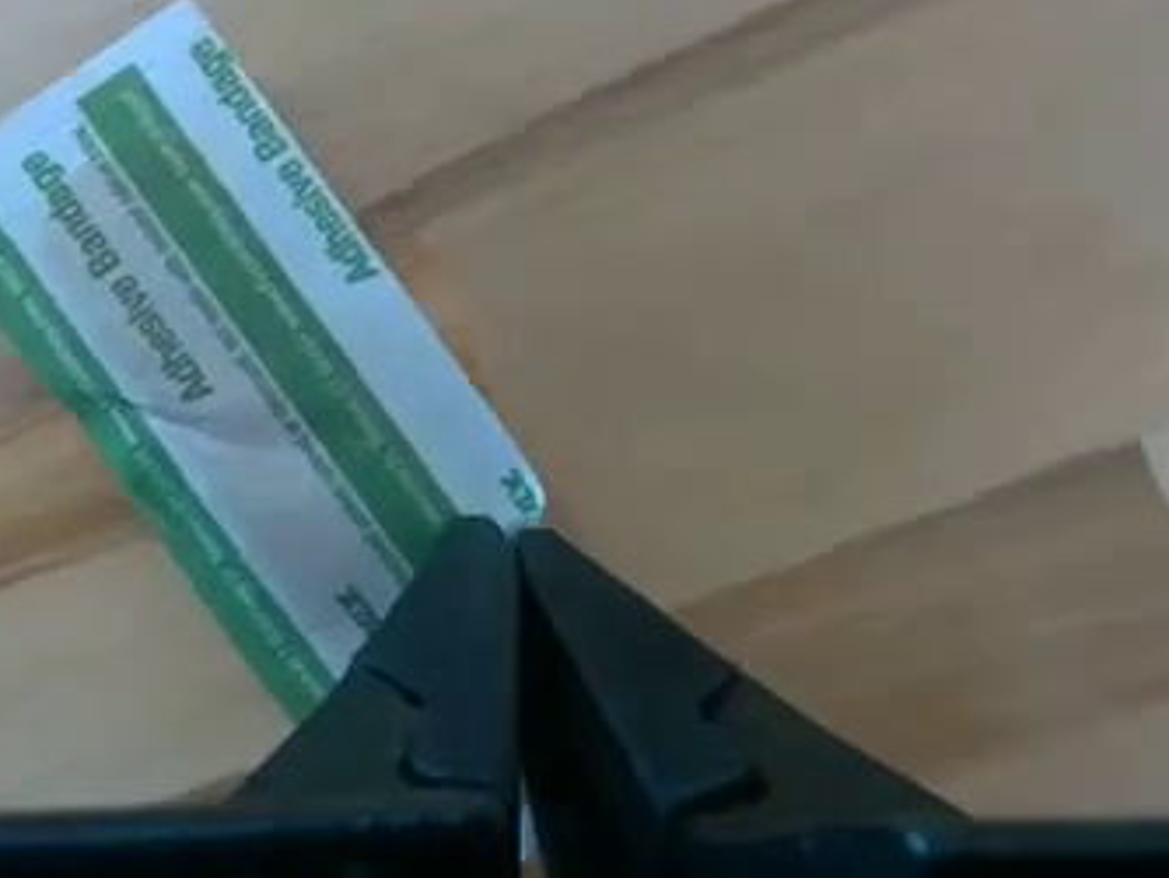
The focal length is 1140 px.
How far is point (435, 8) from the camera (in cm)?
9.3
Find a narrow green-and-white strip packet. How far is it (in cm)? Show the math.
Location: (176, 271)
Edges: (104, 451), (374, 252)
Size in pixels = sqrt((374 - 104)**2 + (451 - 252)**2) = 335 px
Actual size ~ 3.0 cm
Depth = focal length * actual size / size in pixels = 1140 * 3.0 / 335 = 10.2 cm
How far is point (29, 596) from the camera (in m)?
0.104
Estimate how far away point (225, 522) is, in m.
0.099
